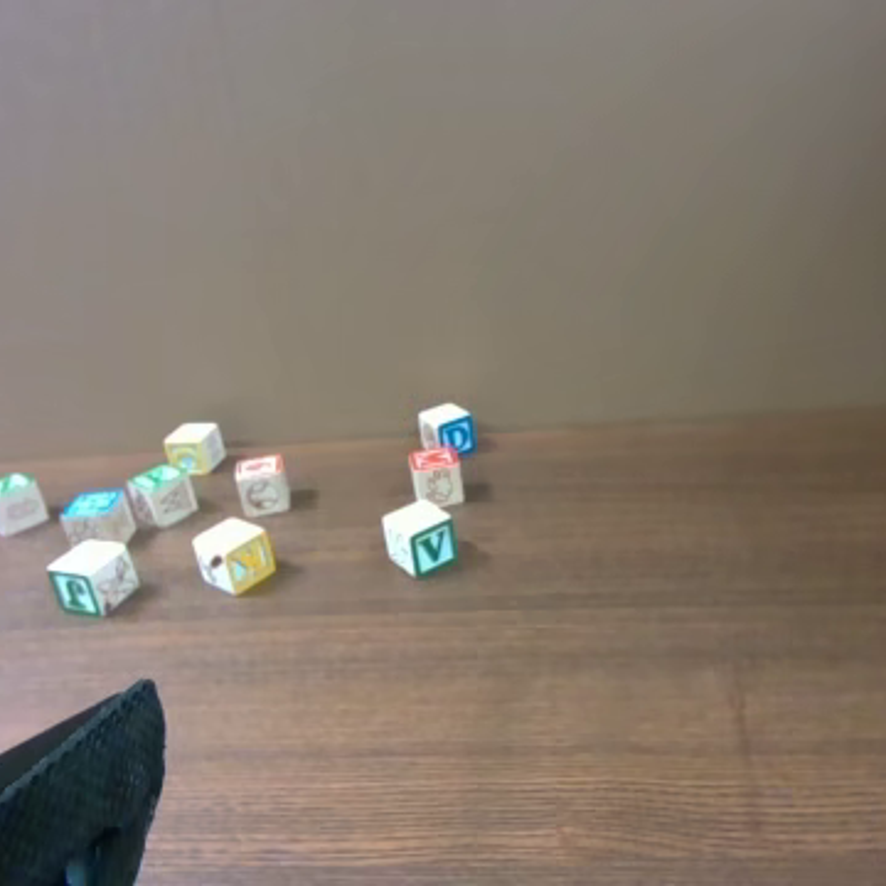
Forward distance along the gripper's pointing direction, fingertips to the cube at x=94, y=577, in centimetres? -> Around 29.1 cm forward.
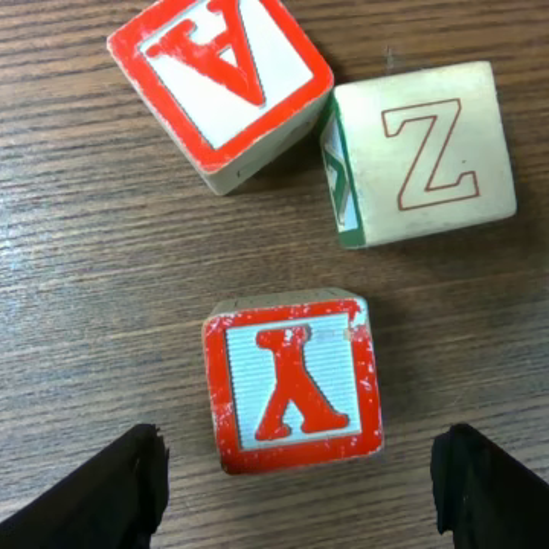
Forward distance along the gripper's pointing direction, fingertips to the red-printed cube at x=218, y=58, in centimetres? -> Around 2.3 cm forward.
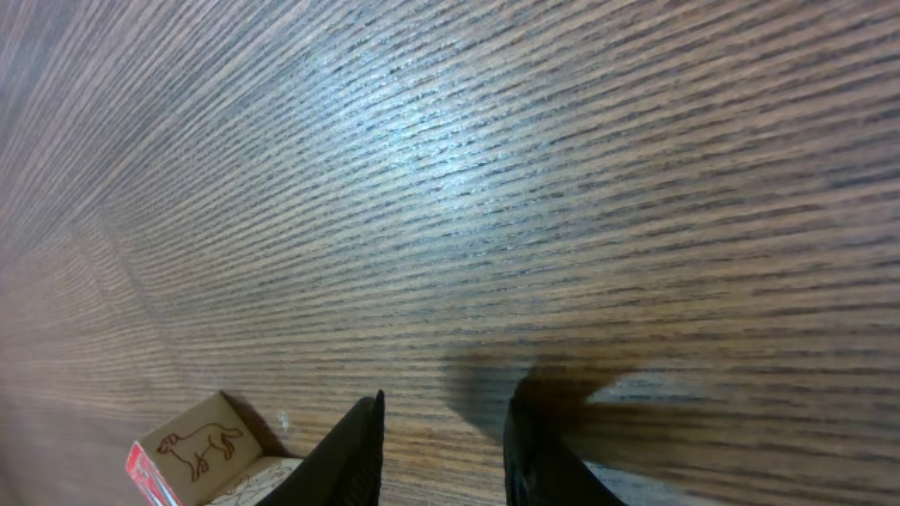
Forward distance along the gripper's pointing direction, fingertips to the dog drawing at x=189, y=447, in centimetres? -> Around 3.6 cm forward.
